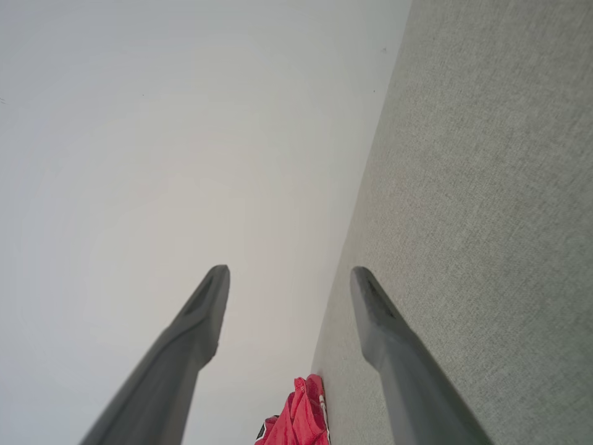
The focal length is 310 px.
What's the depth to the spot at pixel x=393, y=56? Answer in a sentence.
In camera coordinates, the spot at pixel x=393, y=56 has a depth of 55.3 cm.
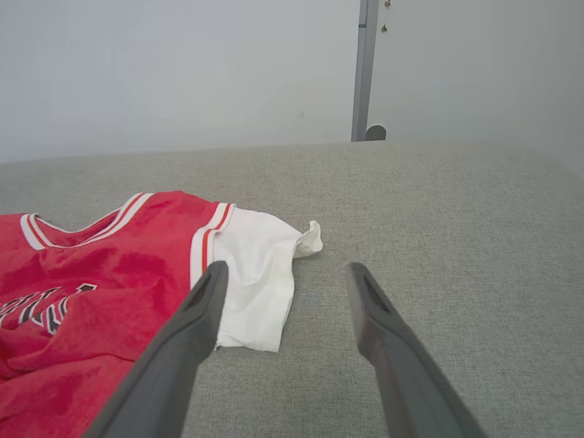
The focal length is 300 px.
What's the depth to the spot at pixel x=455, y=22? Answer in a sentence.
In camera coordinates, the spot at pixel x=455, y=22 has a depth of 54.6 cm.
